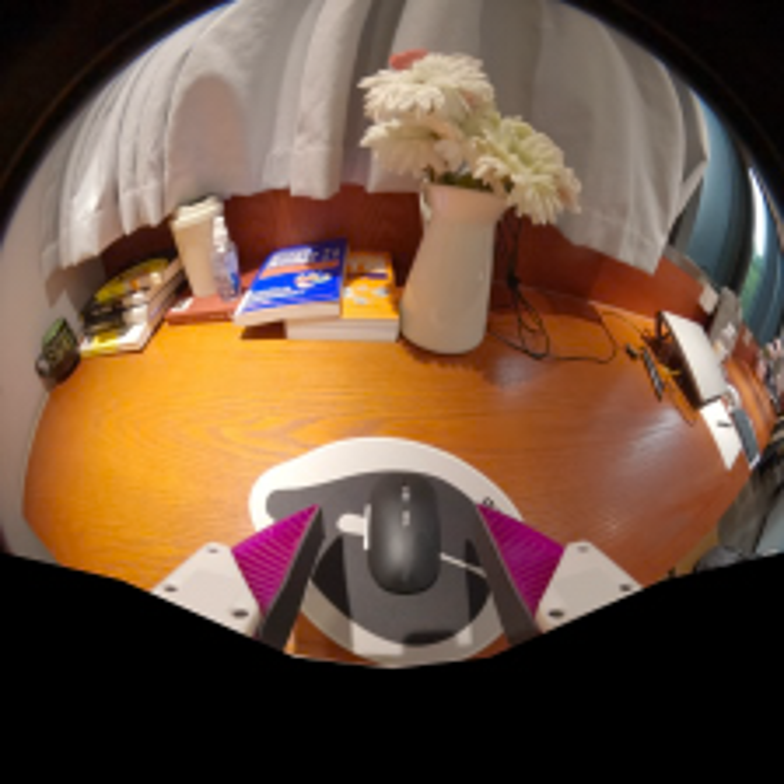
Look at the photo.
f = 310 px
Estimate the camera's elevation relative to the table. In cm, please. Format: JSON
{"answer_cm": 26.4}

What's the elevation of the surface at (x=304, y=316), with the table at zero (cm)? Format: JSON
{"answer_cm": 3.9}

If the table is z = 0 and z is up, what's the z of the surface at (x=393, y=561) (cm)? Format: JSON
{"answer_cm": 3.1}

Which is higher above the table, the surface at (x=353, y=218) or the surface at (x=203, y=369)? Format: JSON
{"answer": "surface at (x=353, y=218)"}

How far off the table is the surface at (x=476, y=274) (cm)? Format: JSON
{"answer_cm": 11.2}

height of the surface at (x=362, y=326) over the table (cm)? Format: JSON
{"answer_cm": 2.4}

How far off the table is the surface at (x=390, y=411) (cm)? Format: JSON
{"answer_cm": 0.0}

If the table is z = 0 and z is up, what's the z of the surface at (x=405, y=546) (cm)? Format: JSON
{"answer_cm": 3.4}

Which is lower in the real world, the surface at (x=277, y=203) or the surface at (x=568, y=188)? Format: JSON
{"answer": "surface at (x=277, y=203)"}

